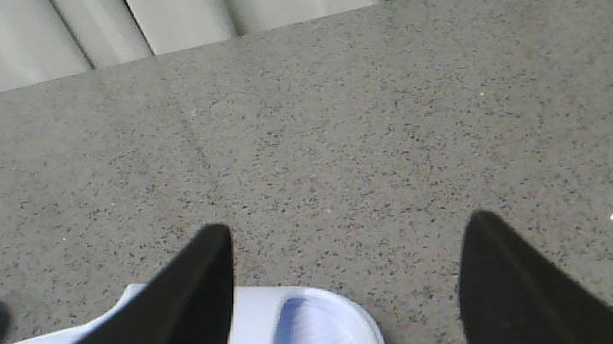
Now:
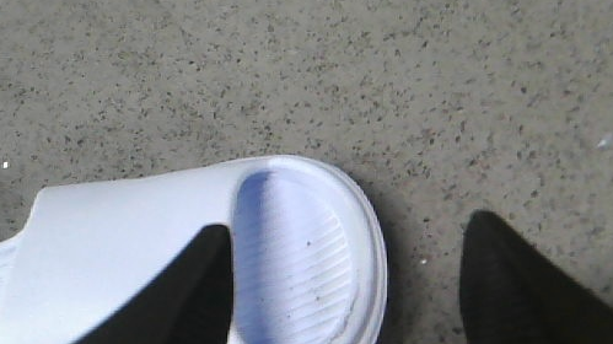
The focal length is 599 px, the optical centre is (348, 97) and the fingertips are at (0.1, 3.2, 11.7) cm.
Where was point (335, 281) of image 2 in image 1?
out of view
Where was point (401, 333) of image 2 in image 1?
out of view
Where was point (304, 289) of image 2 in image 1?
out of view
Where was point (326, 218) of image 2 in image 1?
[344, 340]
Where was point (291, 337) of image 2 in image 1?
out of view
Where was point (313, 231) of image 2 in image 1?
out of view
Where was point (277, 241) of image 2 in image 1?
out of view
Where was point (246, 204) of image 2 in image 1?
[283, 323]
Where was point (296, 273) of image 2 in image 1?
out of view
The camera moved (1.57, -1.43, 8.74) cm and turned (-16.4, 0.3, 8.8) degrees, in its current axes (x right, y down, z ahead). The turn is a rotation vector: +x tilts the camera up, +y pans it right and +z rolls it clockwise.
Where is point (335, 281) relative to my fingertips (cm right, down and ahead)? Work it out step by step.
In image 1: out of view, so can't triangulate
Depth ≈ 20.3 cm
Right of the camera = (x − centre x) × depth / focal length = (335 − 348) × 20.3 / 599 = -0.4 cm
Down from the camera = (y − centre y) × depth / focal length = (281 − 97) × 20.3 / 599 = 6.2 cm
Offset = (right, down, depth) − fingertips = (-0.4, 6.2, 20.3) − (0.1, 3.2, 11.7) = (-0.5, 3.0, 8.6) cm
Between the fingers? no
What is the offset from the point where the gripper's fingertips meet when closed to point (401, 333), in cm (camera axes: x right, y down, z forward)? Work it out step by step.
In image 1: out of view, so can't triangulate
Depth ≈ 20.6 cm
Right of the camera = (x − centre x) × depth / focal length = (401 − 348) × 20.6 / 599 = 1.8 cm
Down from the camera = (y − centre y) × depth / focal length = (333 − 97) × 20.6 / 599 = 8.1 cm
Offset = (right, down, depth) − fingertips = (1.8, 8.1, 20.6) − (0.1, 3.2, 11.7) = (1.7, 4.9, 8.9) cm
Between the fingers? no
